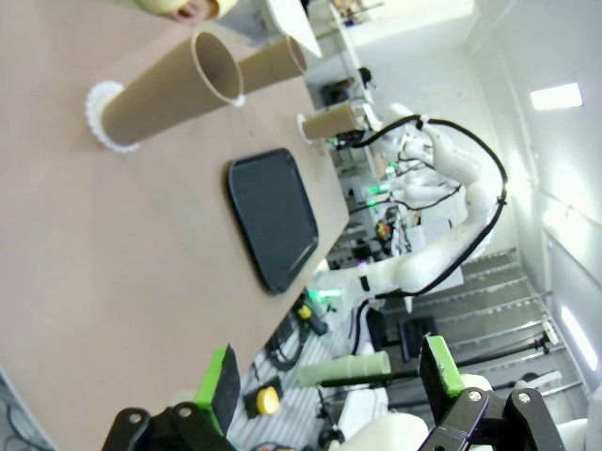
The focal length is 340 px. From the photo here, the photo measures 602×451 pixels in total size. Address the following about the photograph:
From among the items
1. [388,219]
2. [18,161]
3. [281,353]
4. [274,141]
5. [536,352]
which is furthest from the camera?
[536,352]

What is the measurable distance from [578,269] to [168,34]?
444.6cm

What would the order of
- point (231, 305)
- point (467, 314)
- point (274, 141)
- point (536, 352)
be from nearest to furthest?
point (231, 305)
point (274, 141)
point (536, 352)
point (467, 314)

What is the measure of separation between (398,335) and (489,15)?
13.837ft

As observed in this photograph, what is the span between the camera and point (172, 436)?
8.5 cm

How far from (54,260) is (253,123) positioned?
54.0 cm

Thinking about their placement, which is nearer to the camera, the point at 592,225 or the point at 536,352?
the point at 592,225

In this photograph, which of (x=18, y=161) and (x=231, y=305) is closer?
(x=18, y=161)

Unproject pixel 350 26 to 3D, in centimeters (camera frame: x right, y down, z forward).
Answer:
(57.5, -240.4, 352.5)

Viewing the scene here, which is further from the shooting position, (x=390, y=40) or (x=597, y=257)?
(x=390, y=40)

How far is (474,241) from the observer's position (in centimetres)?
97.4

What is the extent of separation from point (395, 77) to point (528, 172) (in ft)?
8.00

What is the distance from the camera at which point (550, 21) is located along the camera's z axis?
224.4cm

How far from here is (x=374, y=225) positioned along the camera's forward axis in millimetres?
2452

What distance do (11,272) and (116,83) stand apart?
276 millimetres

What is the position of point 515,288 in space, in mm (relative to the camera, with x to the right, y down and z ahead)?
(3266, 899, 4460)

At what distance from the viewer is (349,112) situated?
0.99 metres

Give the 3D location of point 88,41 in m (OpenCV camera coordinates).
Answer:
(-0.272, -0.241, 0.329)

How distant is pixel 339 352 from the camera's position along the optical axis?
127.2 cm

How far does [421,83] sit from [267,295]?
16.912ft

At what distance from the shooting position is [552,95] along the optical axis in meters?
2.67

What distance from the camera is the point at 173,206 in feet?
1.45

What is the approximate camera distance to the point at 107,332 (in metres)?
0.30
